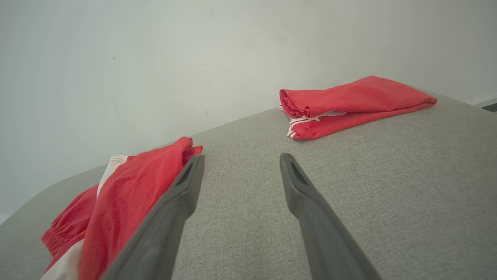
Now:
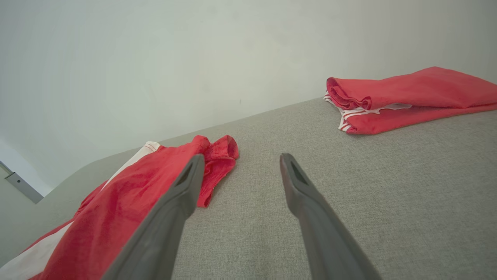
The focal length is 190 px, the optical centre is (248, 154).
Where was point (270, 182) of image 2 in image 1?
[224, 188]
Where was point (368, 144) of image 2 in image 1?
[310, 148]
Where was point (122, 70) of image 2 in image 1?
[83, 88]
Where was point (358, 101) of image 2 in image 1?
[302, 110]
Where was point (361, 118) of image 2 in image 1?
[304, 125]
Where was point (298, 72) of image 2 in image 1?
[258, 84]
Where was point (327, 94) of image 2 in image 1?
[280, 104]
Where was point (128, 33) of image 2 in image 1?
[88, 51]
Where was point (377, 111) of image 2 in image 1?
[317, 118]
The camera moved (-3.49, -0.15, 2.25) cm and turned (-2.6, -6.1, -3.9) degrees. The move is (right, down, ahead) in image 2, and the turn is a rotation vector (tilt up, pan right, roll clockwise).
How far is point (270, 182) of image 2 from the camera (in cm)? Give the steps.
Same point in image 1: (224, 188)
Lens distortion: small
With the camera's turn undone = (224, 188) rotated by (2.6, 6.1, 3.9) degrees = (243, 178)
Disparity in x = 243 − 270 = -27 px
Pixels from centre = 243 − 248 = -5 px
Depth = (focal length × move right − pixels from centre × move ahead) ÷ disparity = (190 × (-3.49) − (-5) × 2.25) ÷ (-27) = (-663.1 − (-11.25)) ÷ (-27) = -651.85 ÷ (-27) = 24.1 cm
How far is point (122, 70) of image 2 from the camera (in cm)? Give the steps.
Same point in image 1: (83, 88)
Lens distortion: too large to triangulate
Estimated depth ≈ 60.9 cm
